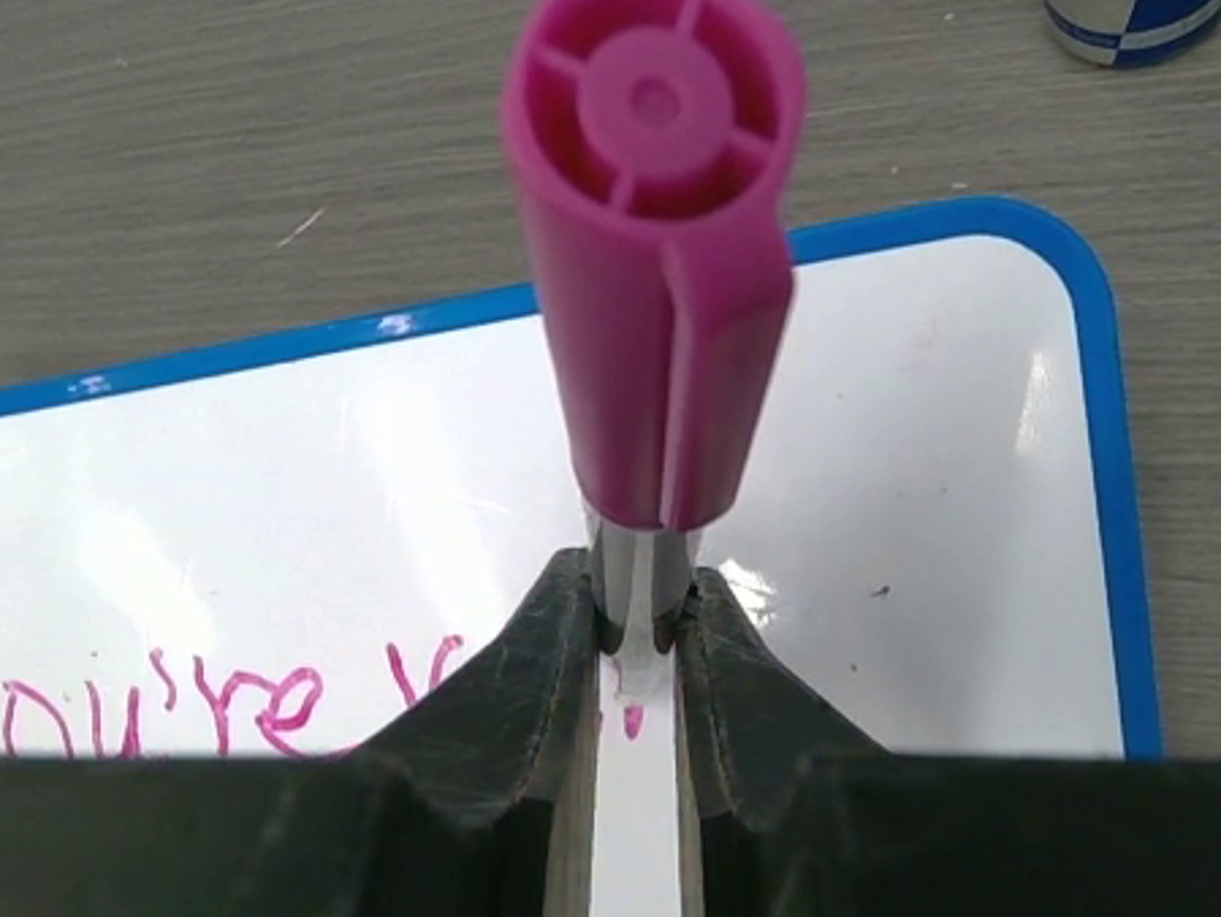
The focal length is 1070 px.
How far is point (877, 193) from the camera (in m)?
0.33
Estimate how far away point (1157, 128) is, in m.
0.30
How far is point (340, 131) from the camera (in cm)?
43.1
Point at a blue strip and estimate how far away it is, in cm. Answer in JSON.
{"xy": [1024, 223], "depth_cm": 16.0}
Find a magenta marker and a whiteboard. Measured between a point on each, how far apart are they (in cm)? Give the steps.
Magenta marker: pixel (657, 82), depth ≈ 5.2 cm
Whiteboard: pixel (234, 549), depth ≈ 21.2 cm
Offset across the image ≈ 9.2 cm
Depth offset = 21.2 − 5.2 = 16.0 cm
Distance = √(offset across the image² + depth offset²) = √(9.2² + 16.0²) = 18.5 cm
